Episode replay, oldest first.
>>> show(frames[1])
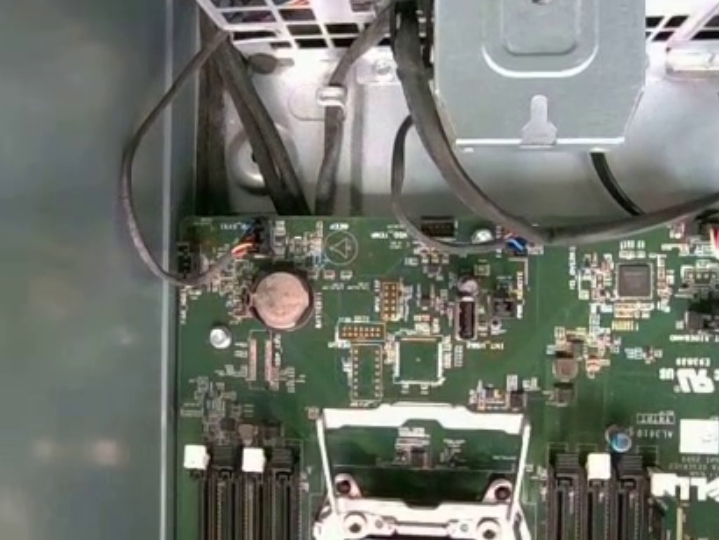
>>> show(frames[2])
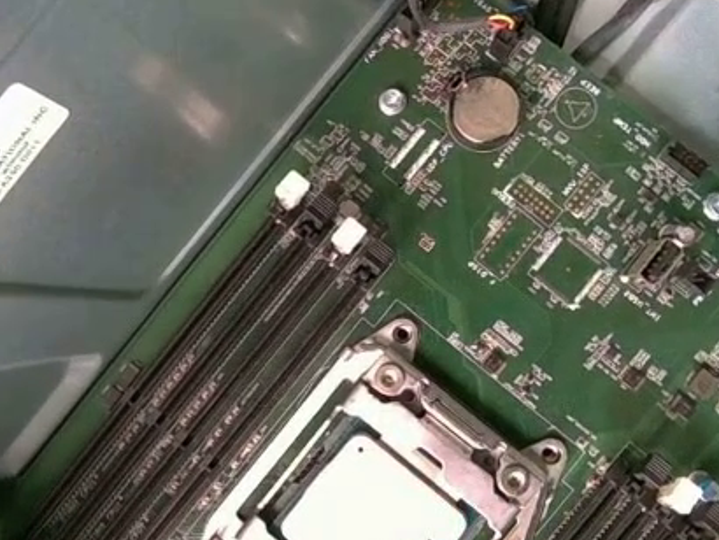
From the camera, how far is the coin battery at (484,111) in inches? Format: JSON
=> {"result_in": 7.9}
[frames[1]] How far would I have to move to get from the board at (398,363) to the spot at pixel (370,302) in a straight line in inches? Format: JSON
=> {"result_in": 0.9}
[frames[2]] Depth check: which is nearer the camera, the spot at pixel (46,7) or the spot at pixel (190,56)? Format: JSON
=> {"result": "spot at pixel (46,7)"}
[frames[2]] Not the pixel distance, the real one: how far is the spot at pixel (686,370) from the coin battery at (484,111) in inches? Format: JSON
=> {"result_in": 3.8}
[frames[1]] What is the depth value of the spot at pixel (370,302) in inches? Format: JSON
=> {"result_in": 9.7}
